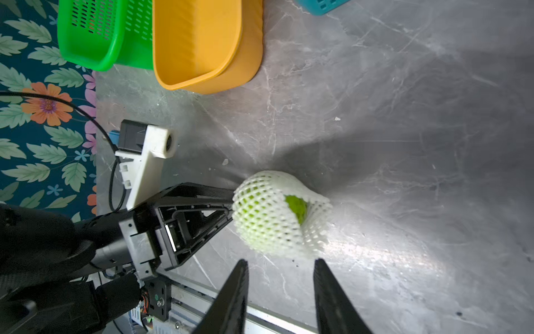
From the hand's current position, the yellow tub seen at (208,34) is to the left.
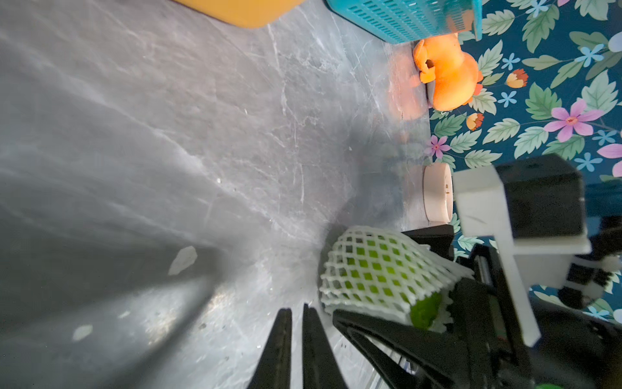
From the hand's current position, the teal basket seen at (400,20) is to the right.
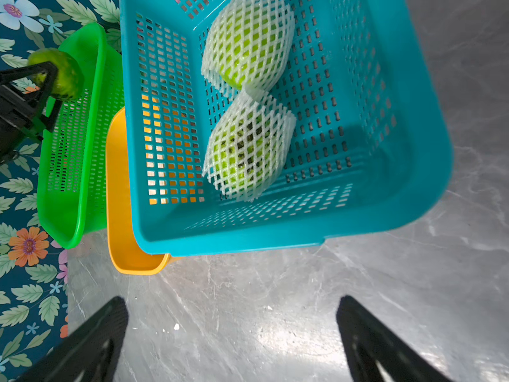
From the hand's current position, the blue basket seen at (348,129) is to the right.
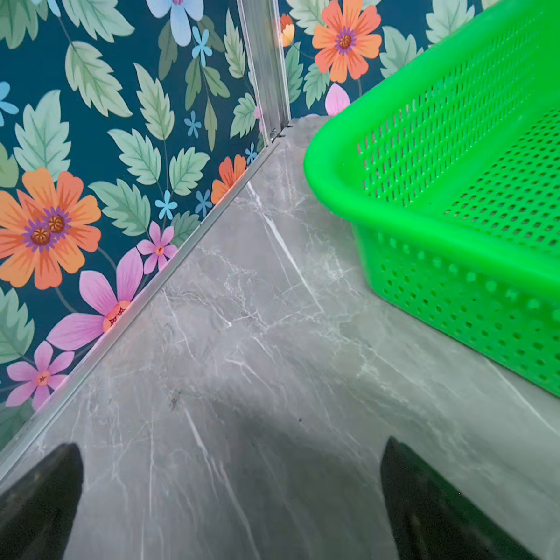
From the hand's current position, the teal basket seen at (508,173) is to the right.
